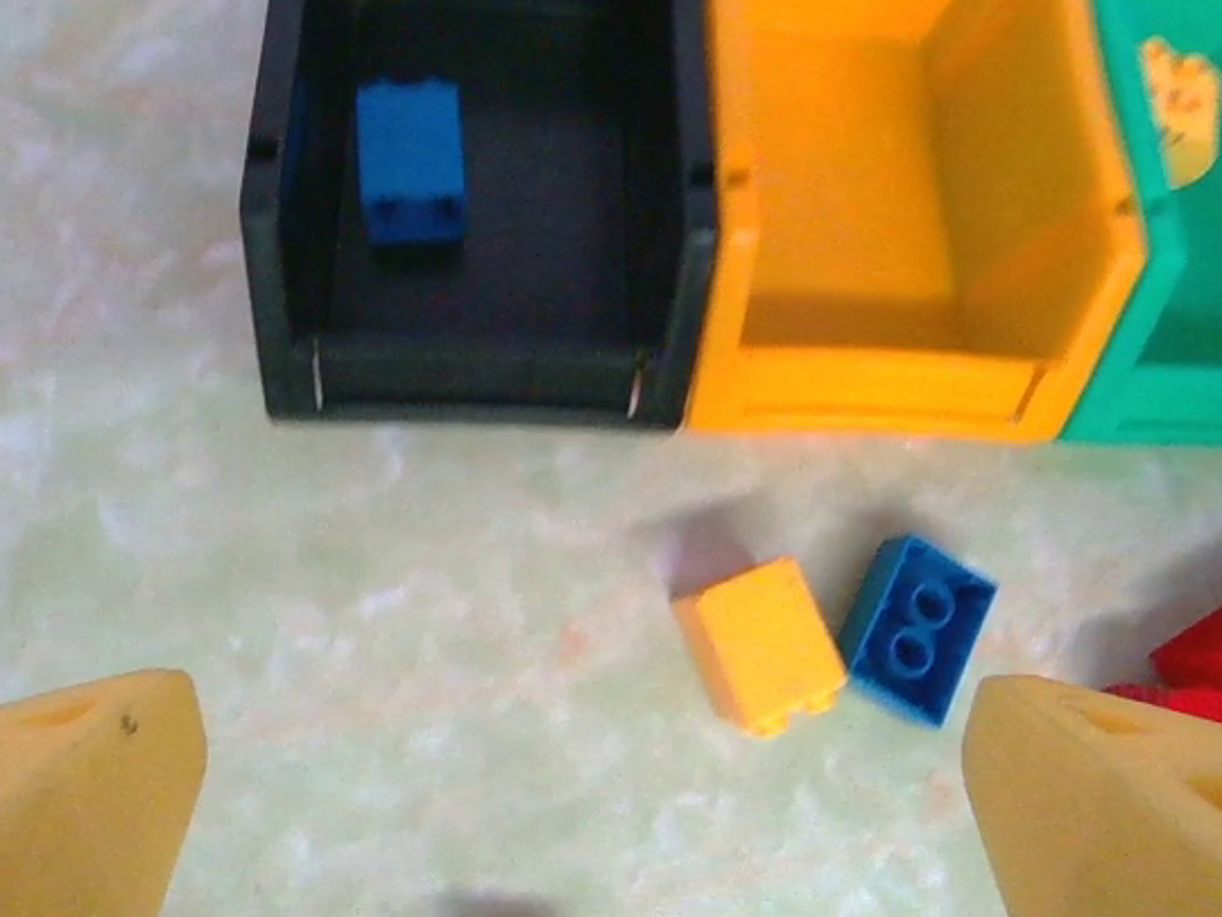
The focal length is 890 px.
If this photo were rotated 180 degrees, which side would the blue lego near [913, 628] be on, left or right? left
Drag the blue lego near [913, 628] horizontally toward the nearest side edge of the frame. Which of its sides is at the back, right or left? left
Which side should I shove the orange bin near [931, 238] from, left or right, so it slides out of the frame across the closer side edge? left
